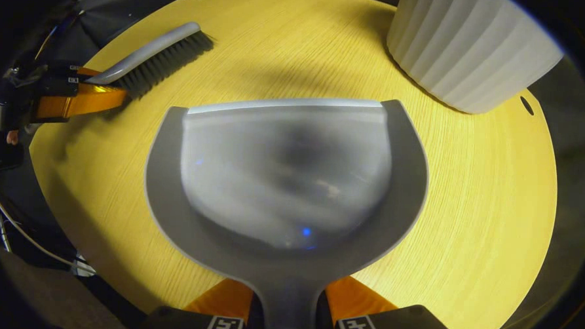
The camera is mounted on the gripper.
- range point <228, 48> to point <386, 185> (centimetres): 22.8
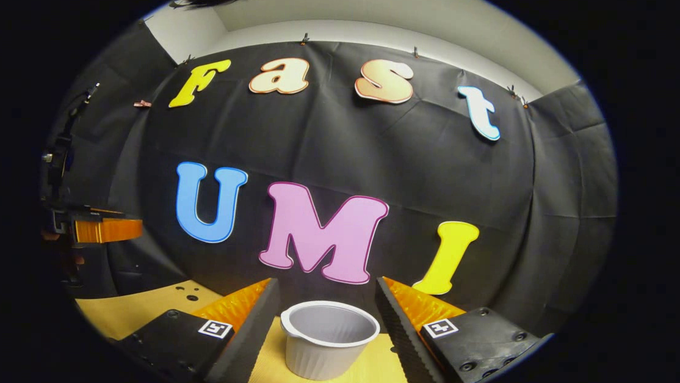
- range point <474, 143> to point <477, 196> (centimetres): 22.3
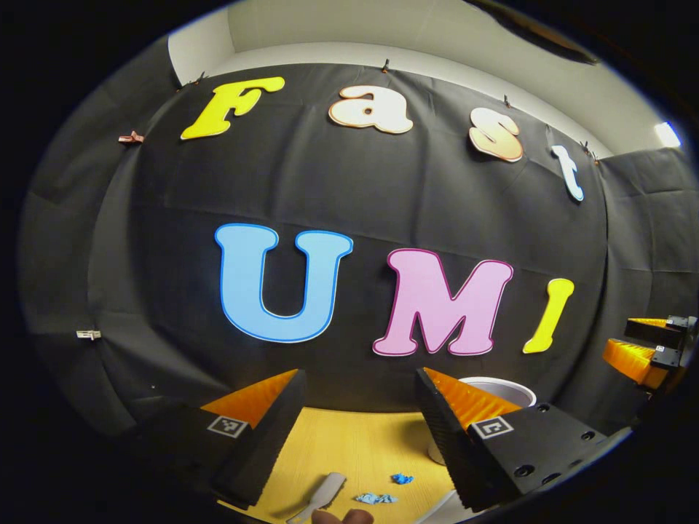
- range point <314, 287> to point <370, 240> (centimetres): 16.1
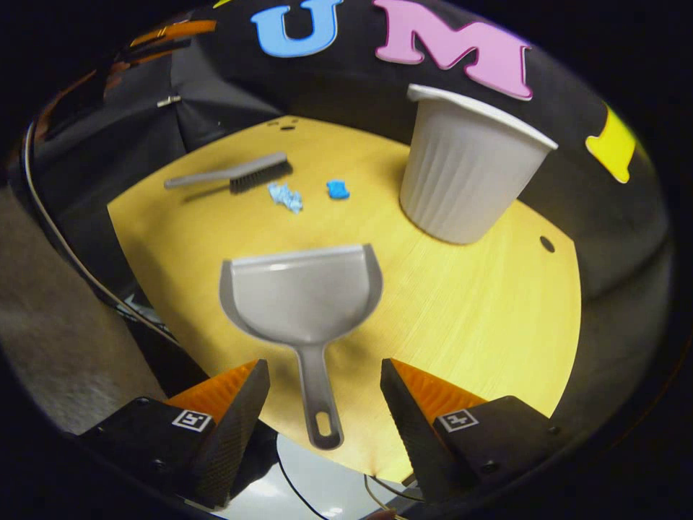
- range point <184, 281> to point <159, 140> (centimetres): 74.5
